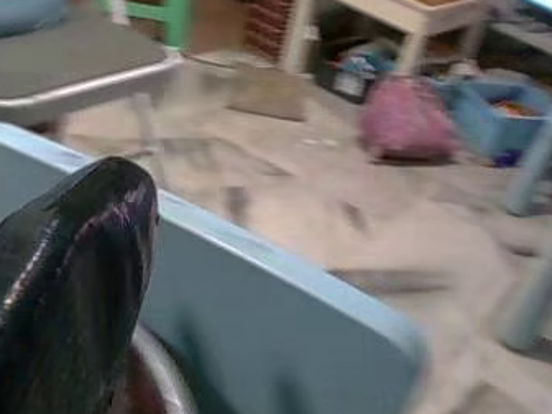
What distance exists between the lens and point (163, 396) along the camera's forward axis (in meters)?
0.40

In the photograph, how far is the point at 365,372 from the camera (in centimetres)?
40.6

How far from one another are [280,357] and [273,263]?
0.201 ft

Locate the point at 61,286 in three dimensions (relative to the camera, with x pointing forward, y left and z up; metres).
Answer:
(0.072, 0.022, -0.008)

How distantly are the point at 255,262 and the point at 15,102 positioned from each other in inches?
26.66

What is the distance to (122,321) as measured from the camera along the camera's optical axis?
3.63 inches

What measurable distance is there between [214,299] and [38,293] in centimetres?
37.5

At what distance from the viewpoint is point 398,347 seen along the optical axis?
391mm

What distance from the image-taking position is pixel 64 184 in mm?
85

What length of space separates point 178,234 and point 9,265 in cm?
36.7

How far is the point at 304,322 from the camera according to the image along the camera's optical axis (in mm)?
414

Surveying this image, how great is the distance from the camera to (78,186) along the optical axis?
8.1cm

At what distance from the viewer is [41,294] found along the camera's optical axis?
0.223ft

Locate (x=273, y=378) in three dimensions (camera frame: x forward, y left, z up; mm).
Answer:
(439, 1, -110)

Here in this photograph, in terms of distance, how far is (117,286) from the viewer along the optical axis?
3.48 inches

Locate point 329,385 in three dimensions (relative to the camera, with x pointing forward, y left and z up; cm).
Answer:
(42.0, -3.4, -11.0)
